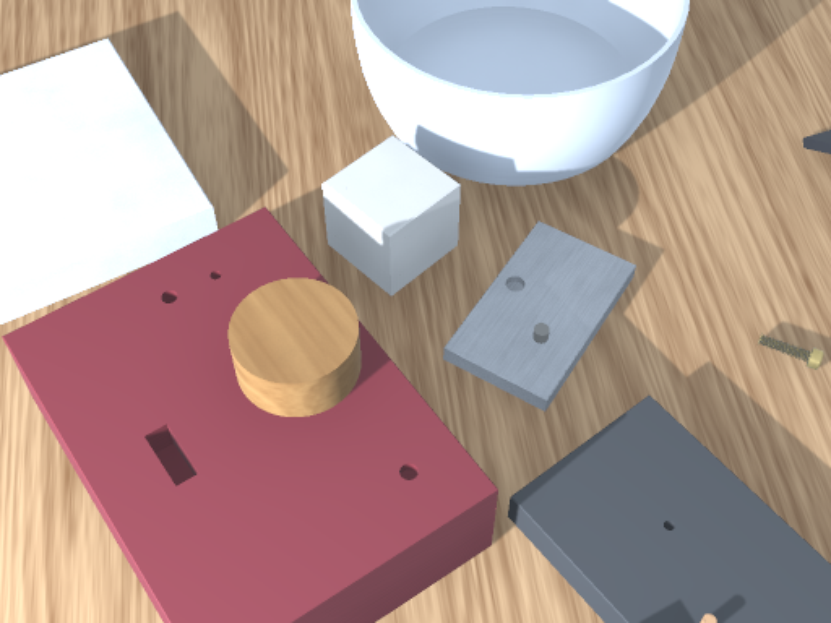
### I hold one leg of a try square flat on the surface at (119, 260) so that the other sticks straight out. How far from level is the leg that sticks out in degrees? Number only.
0

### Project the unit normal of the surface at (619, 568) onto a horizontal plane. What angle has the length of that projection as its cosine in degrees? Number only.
90

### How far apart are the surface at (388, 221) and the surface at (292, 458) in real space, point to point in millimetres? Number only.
129

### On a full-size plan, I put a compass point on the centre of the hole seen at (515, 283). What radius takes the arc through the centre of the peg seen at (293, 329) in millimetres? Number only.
119

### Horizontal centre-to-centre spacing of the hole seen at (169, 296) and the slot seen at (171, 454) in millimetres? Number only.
77

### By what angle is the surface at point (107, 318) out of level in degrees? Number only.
0

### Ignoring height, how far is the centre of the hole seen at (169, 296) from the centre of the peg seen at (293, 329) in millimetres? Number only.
67

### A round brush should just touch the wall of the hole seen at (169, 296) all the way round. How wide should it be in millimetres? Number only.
7

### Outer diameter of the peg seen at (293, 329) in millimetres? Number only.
51

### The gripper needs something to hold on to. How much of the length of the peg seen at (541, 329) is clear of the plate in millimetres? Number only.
6

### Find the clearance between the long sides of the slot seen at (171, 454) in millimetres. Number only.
10

